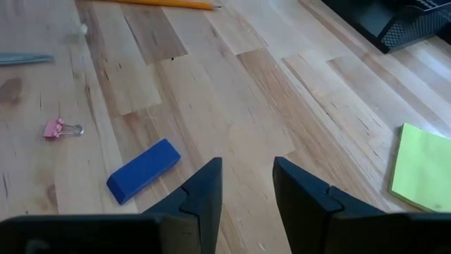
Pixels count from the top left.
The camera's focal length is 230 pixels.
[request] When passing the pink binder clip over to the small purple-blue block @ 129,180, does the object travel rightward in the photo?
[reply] yes
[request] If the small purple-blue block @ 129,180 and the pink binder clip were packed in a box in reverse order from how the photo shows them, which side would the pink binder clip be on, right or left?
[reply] right
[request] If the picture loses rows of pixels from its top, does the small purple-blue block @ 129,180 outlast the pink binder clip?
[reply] yes
